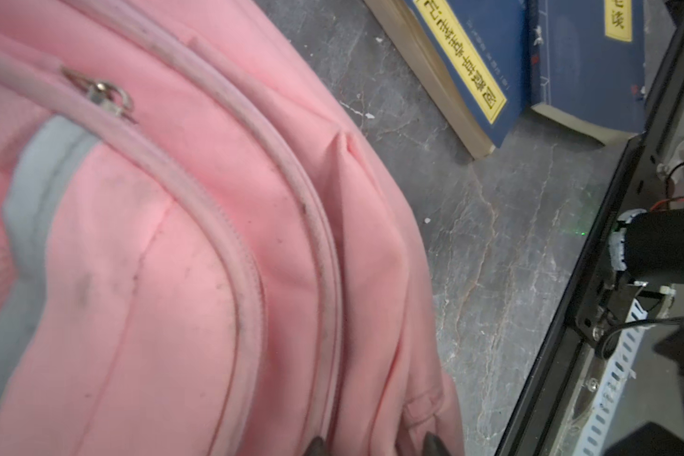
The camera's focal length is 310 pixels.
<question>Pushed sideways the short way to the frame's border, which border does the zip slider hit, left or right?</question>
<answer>Left.</answer>
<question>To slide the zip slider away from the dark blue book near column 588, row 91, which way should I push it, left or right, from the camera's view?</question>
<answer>Left.</answer>
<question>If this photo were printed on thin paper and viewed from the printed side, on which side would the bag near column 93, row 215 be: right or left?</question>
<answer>Left.</answer>
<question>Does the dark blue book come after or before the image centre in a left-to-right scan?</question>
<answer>After.</answer>
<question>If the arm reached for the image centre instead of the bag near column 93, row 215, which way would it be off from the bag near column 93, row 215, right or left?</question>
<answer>Right.</answer>
